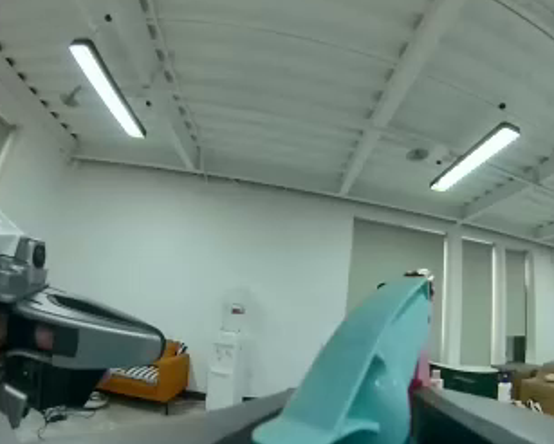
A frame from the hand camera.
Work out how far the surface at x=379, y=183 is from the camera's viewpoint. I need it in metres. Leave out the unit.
3.383
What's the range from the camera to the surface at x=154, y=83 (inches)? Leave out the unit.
91.1
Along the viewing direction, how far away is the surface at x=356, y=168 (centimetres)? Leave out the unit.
285.7
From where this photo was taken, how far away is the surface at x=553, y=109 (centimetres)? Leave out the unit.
138.6
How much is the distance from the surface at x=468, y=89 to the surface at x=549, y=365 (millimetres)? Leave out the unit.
3455
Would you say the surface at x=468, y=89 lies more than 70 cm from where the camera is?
Yes.
